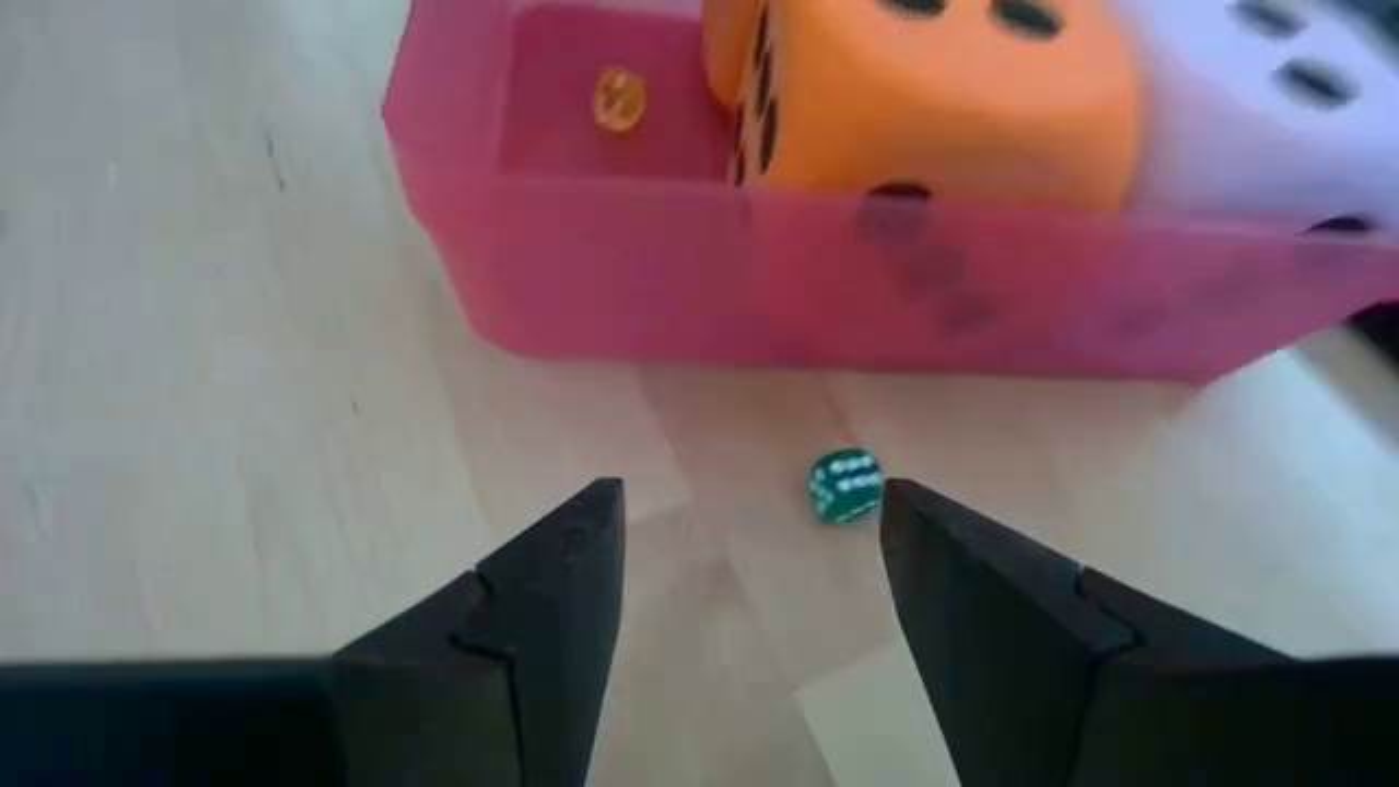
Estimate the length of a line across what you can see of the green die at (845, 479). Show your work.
Real size ≈ 1.8 cm
Opposite edges: (845, 447), (845, 523)
Size in pixels = 523 - 447 = 76 px
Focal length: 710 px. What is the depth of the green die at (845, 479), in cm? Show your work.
Depth = focal length · real size / size in pixels = 710 · 1.8 / 76 = 16.8 cm
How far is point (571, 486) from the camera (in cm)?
16.7
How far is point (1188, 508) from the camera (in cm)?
19.1
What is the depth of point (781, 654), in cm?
15.3
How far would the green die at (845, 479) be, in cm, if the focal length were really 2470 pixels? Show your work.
Depth = focal length · real size / size in pixels = 2470 · 1.8 / 76 = 58.5 cm
